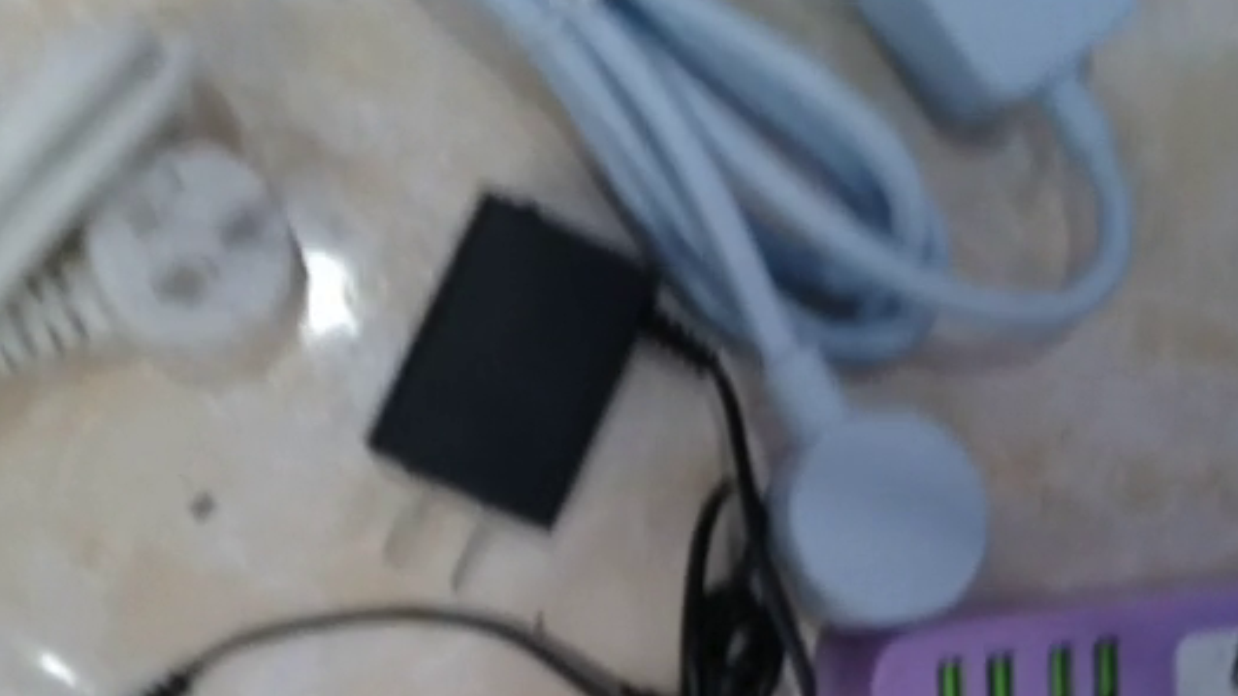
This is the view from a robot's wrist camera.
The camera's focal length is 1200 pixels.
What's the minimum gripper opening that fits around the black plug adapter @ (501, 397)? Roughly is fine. Around 0.03 m
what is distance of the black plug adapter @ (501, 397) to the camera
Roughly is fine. Around 0.20 m
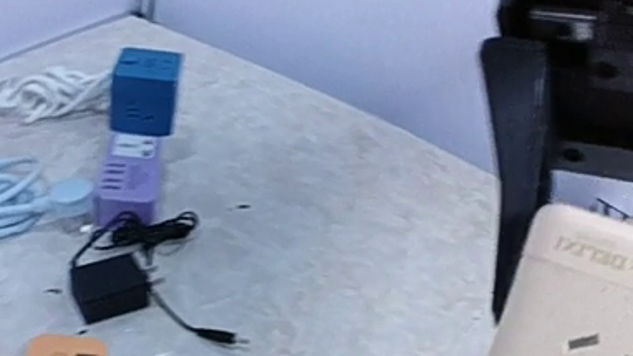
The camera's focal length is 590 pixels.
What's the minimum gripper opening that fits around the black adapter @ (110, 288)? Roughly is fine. Around 0.05 m
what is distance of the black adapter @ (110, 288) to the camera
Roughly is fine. Around 0.38 m
